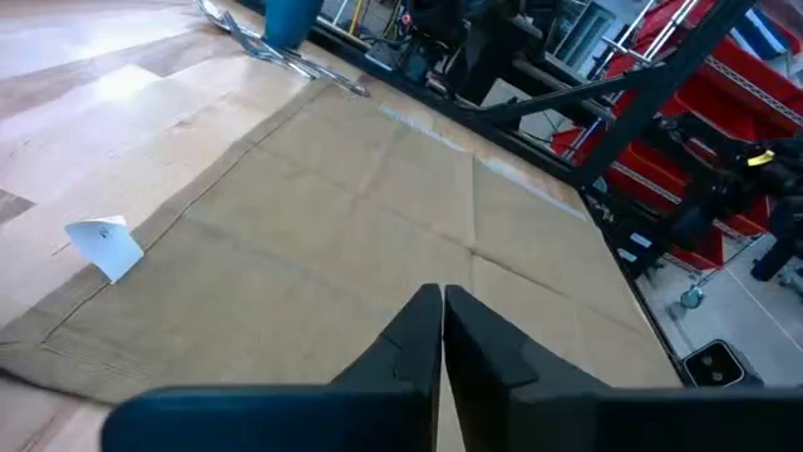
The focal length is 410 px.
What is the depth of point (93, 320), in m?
0.172
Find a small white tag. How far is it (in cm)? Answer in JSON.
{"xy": [108, 242], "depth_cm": 19.9}
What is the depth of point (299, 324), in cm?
22.0
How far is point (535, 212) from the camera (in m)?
0.521
